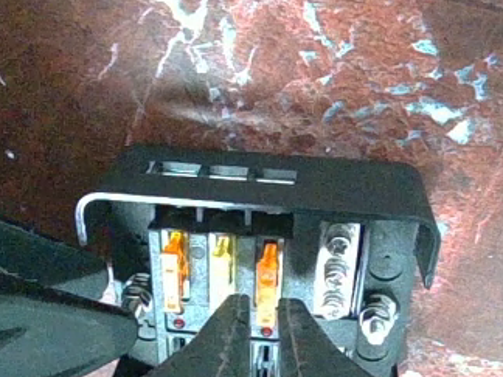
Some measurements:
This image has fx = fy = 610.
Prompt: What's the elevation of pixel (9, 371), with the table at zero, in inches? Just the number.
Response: 2.1

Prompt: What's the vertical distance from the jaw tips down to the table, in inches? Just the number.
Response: 1.5

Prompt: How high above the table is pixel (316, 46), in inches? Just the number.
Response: 0.0

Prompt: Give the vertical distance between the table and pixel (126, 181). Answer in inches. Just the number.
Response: 1.0

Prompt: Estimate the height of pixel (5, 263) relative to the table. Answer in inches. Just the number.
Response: 1.2

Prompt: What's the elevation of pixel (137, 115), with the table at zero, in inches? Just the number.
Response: 0.0

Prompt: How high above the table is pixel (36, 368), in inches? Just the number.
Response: 1.9

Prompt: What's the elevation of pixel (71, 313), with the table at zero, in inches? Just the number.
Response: 1.7

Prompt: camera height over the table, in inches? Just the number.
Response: 6.1

